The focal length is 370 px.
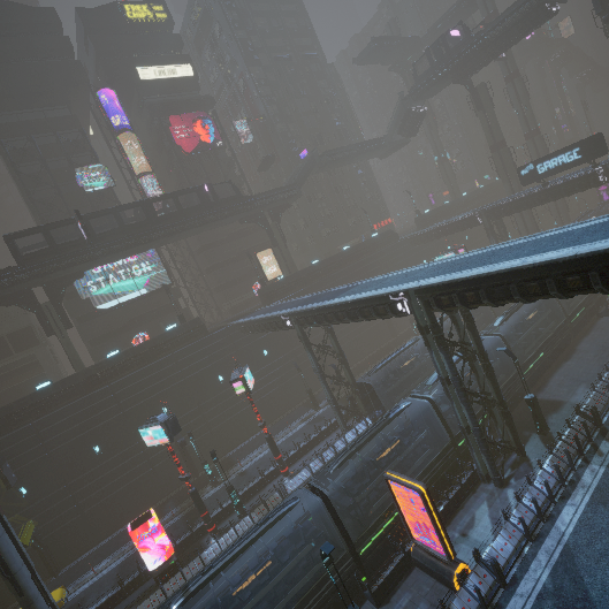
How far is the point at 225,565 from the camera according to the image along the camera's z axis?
1567cm

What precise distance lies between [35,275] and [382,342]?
39502 millimetres

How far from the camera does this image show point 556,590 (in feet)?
45.0

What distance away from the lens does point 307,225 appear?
61131 millimetres

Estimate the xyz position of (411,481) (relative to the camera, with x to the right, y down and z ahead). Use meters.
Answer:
(4.55, 7.46, 15.49)

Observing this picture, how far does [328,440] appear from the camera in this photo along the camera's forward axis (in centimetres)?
3239

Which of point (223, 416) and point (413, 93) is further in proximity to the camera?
point (413, 93)

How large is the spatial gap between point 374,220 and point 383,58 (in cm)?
2744

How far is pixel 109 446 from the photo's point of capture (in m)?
34.7

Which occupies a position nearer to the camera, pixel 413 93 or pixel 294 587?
pixel 294 587

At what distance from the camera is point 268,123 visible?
57860 mm

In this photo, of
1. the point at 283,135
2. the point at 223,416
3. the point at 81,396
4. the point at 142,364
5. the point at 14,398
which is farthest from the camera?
the point at 283,135

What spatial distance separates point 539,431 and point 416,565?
35.3ft

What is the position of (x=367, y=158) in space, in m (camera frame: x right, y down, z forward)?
(10.62, -24.25, 59.82)

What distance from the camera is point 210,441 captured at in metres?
38.8

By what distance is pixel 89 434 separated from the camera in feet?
111

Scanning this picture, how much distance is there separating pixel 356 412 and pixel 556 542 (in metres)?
17.7

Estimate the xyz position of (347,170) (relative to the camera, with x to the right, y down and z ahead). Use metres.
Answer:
(7.81, -24.05, 65.20)

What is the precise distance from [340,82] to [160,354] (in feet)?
192

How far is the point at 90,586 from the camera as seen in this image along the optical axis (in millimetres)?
27962

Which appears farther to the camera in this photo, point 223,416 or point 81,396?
point 223,416

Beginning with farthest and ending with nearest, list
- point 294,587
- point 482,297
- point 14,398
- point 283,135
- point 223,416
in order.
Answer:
1. point 283,135
2. point 14,398
3. point 223,416
4. point 294,587
5. point 482,297

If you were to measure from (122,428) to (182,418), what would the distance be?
5191 millimetres
